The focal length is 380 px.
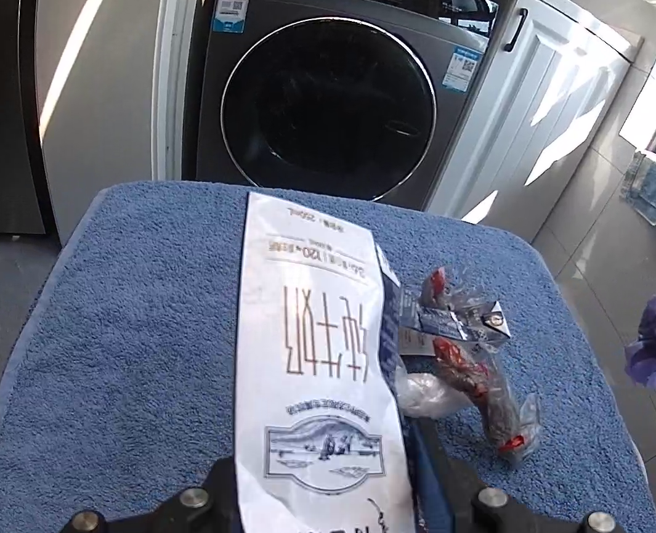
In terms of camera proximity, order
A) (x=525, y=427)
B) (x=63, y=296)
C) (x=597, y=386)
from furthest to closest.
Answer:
(x=597, y=386) → (x=63, y=296) → (x=525, y=427)

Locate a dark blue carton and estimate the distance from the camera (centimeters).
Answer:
(464, 321), 29.5 centimeters

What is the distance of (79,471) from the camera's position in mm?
172

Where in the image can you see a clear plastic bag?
(426, 396)

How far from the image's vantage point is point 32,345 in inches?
8.97

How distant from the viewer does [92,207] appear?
367mm

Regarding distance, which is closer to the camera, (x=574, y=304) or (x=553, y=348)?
(x=553, y=348)

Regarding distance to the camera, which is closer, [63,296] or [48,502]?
[48,502]

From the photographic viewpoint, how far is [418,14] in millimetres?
653

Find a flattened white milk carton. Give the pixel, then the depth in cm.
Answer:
[316, 379], 9.7 cm

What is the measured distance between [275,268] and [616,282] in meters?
0.972

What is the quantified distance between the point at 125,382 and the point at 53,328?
0.285 ft

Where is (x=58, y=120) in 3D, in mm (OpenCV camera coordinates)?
(-626, -371, 673)

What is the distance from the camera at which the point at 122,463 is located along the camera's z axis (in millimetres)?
187

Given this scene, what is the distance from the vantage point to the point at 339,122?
2.661 ft

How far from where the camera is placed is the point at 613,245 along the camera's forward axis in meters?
0.772

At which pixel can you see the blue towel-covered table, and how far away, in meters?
(134,374), 0.239 meters

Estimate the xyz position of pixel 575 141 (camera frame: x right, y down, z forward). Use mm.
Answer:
(689, -388, 871)

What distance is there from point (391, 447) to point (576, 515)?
0.260 metres

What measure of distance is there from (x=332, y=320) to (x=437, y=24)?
813mm

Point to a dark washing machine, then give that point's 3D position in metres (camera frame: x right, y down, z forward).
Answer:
(328, 109), at (-0.003, -0.350, 0.789)

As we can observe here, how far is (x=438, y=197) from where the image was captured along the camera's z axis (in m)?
1.010
